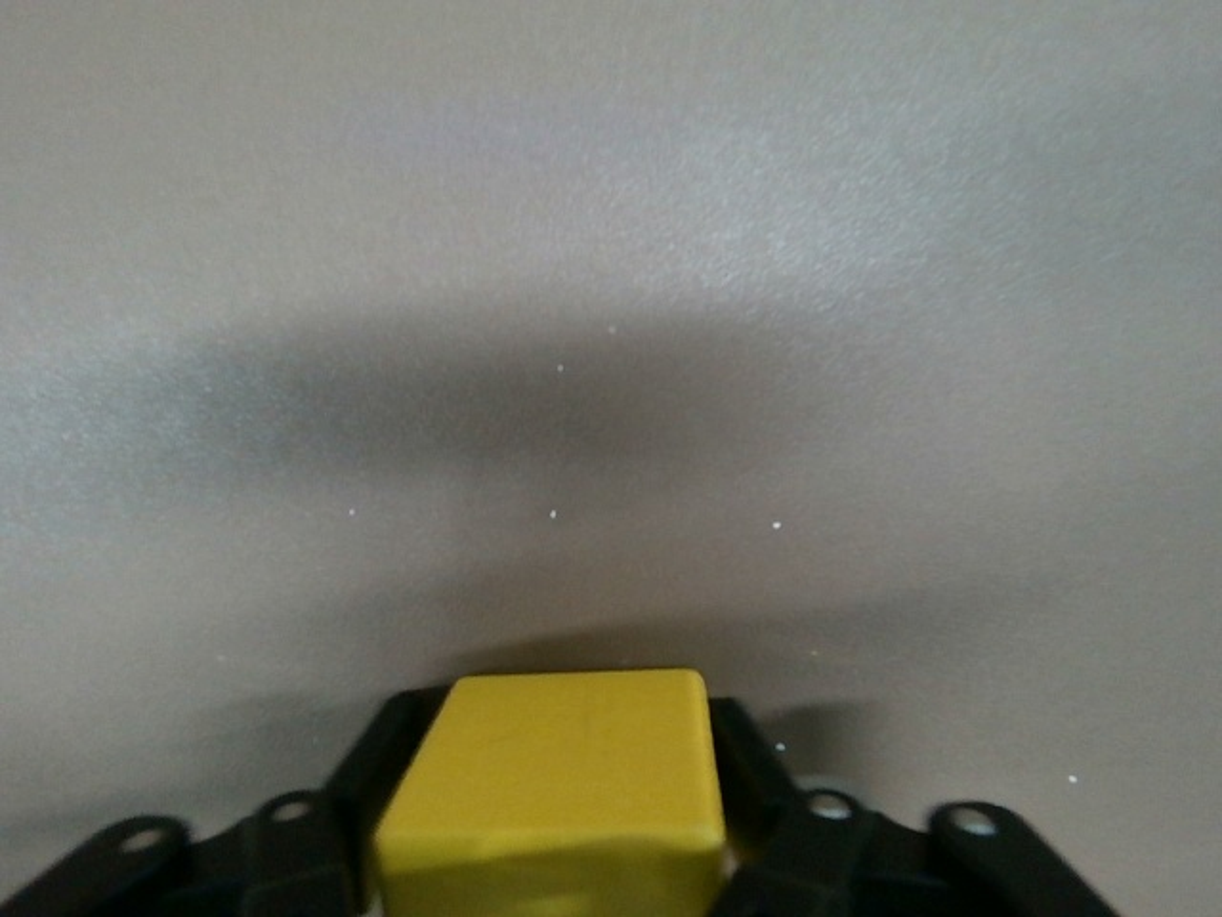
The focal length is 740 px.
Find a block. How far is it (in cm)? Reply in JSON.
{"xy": [554, 801], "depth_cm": 11.2}
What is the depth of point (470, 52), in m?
0.130
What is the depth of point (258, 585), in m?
0.150
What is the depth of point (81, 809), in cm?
16.1
